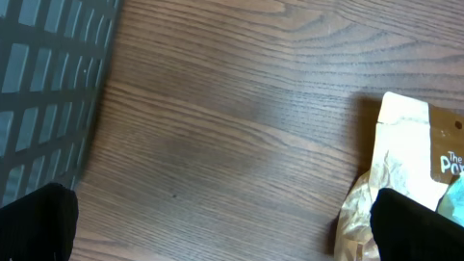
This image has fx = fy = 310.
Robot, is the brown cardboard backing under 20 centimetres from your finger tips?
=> No.
